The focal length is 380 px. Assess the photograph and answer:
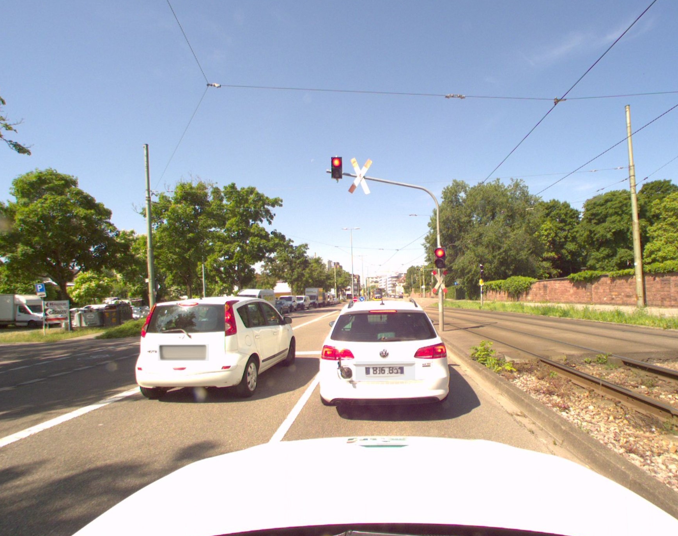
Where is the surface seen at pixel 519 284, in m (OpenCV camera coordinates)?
(18.08, 1.64, 35.96)

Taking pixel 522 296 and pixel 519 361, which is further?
pixel 522 296

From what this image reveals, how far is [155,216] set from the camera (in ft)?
82.7

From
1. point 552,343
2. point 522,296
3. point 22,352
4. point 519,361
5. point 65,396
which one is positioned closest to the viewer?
point 65,396

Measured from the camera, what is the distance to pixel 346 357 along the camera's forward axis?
475 cm

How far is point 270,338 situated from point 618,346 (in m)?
7.60

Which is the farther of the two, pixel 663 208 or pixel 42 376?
pixel 663 208

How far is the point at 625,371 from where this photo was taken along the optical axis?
6.28m

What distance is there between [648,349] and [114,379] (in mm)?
10938

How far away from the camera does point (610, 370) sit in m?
6.48

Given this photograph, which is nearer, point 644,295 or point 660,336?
point 660,336

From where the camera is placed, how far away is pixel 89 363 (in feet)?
35.3

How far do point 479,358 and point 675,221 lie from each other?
80783 millimetres

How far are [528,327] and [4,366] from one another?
54.6 feet

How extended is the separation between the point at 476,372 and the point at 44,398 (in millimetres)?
7328

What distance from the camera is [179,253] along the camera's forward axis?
2401cm

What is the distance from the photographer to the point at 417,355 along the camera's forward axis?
4.42 m

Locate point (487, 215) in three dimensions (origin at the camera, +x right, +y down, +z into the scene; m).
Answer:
(20.89, -7.18, 51.52)

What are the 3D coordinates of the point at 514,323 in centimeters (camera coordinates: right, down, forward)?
(716, 224, 1459)

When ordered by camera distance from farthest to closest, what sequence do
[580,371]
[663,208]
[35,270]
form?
[663,208] > [35,270] > [580,371]

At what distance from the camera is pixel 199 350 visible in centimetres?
546

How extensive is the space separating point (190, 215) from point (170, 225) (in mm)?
2007

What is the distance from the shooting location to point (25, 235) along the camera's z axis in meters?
23.6
